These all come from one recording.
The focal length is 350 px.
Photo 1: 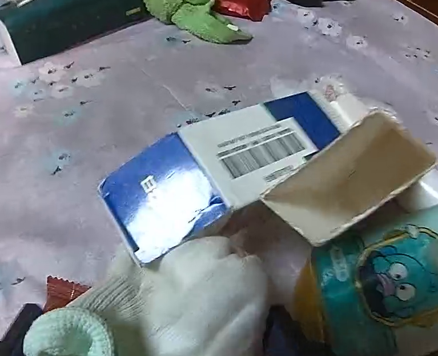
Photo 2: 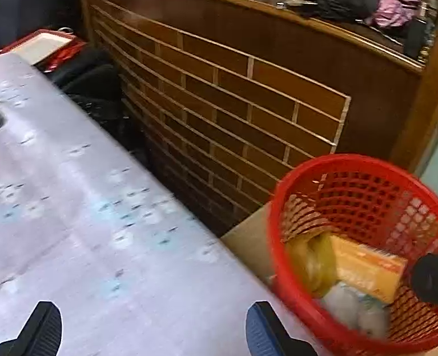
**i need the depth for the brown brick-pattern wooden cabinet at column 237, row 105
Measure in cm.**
75.4cm

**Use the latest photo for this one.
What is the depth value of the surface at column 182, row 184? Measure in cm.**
109.3cm

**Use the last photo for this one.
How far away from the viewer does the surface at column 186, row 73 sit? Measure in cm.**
80.6cm

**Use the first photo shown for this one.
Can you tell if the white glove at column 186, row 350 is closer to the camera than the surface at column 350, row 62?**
yes

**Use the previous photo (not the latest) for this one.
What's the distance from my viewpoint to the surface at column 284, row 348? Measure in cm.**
8.7cm

